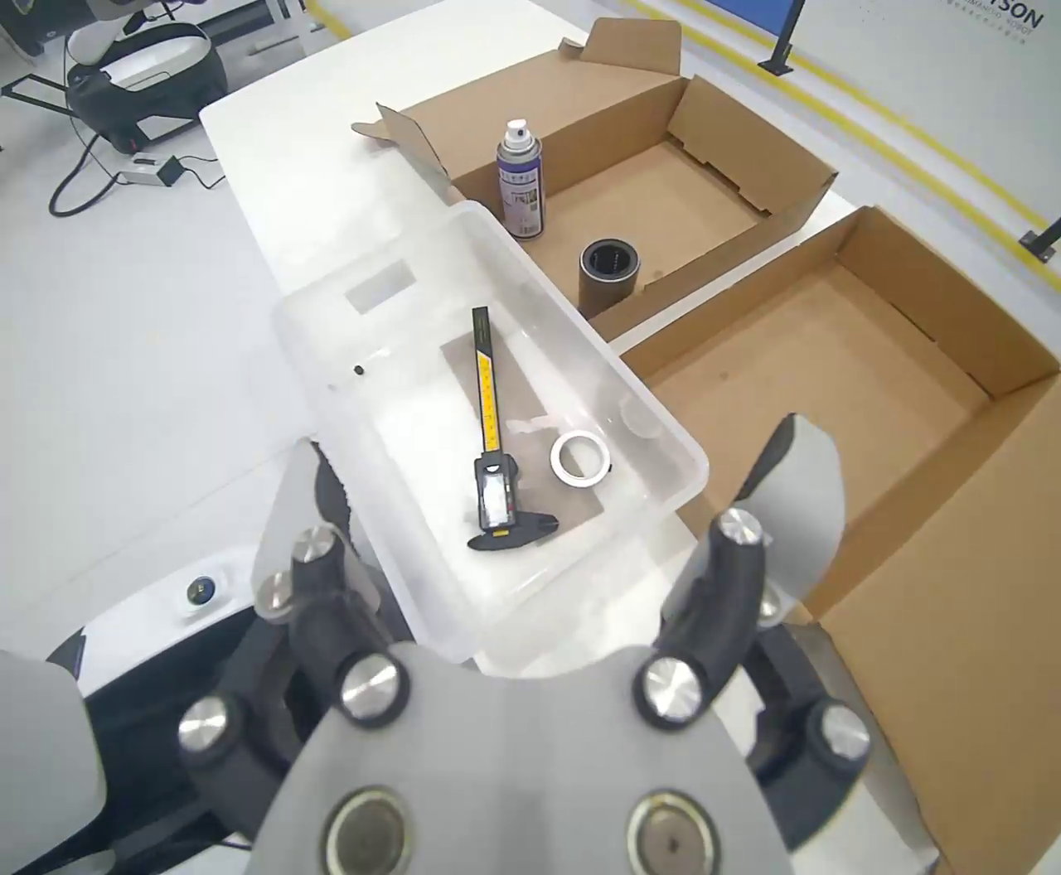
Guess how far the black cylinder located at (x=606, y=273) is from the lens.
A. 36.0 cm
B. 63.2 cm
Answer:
A
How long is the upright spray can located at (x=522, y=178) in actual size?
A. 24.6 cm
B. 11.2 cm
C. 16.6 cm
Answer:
B
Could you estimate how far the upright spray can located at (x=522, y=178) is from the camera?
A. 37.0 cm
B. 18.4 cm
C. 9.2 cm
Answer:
A
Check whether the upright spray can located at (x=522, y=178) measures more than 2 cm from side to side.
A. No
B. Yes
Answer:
B
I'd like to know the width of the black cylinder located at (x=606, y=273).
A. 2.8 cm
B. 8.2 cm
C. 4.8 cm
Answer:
C
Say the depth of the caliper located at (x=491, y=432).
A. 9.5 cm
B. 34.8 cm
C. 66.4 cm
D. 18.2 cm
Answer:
B
